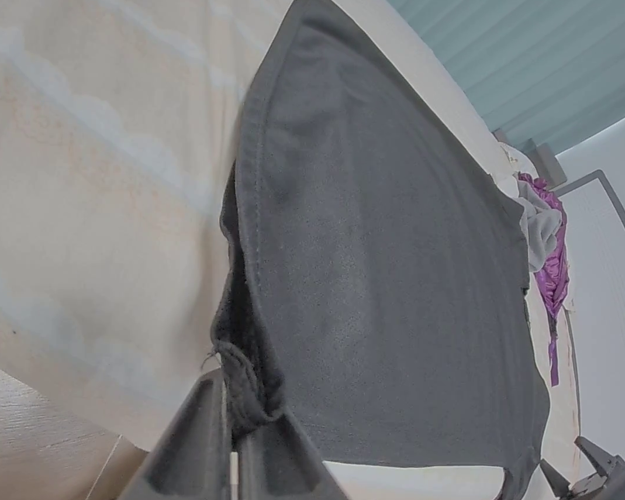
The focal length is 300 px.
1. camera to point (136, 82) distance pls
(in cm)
11.2 centimetres
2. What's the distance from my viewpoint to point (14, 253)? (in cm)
6.7 centimetres
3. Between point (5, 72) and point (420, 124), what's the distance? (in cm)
42.4 centimetres
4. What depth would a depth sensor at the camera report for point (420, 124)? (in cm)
38.5 centimetres
